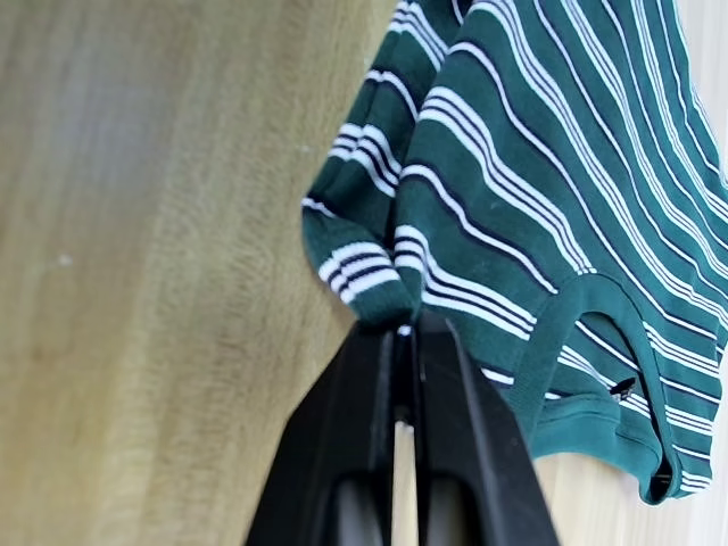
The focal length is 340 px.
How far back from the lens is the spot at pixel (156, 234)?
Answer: ~9.0 cm
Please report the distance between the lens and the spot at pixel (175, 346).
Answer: ~9.4 cm
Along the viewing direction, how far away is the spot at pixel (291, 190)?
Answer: ~10.6 cm
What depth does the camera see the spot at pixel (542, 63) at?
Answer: ~14.1 cm
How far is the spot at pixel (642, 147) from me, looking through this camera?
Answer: ~19.2 cm
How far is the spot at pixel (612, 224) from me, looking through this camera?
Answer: ~17.9 cm
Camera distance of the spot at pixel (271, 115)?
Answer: ~10.2 cm
